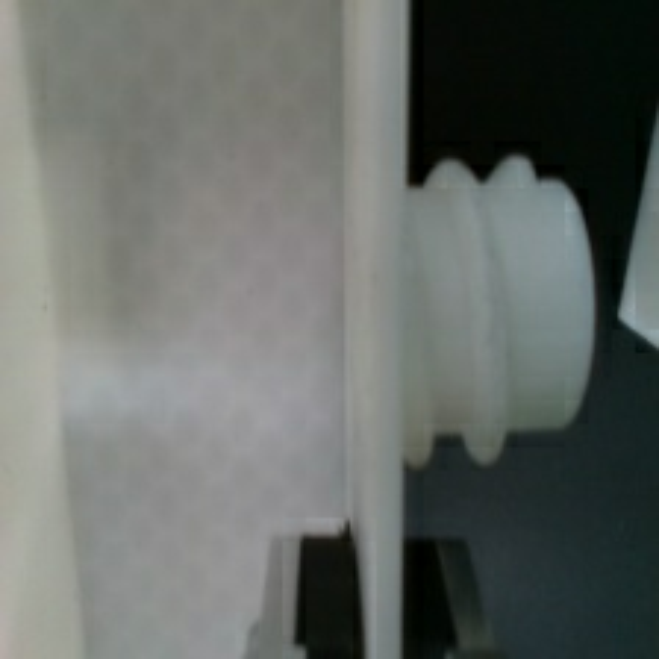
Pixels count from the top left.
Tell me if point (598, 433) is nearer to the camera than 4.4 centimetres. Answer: nope
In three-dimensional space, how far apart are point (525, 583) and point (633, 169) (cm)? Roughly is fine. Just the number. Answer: 6
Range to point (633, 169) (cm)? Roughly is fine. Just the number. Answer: 10
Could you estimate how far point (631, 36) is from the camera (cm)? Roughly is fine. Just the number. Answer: 9
